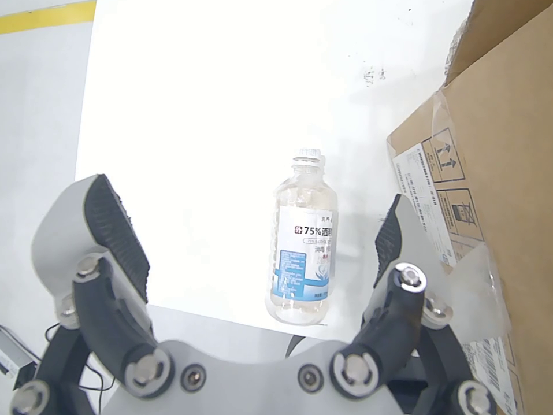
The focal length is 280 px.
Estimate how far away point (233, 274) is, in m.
0.347
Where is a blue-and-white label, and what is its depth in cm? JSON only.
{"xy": [305, 230], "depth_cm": 26.9}
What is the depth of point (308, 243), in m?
0.268
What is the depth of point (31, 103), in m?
1.193
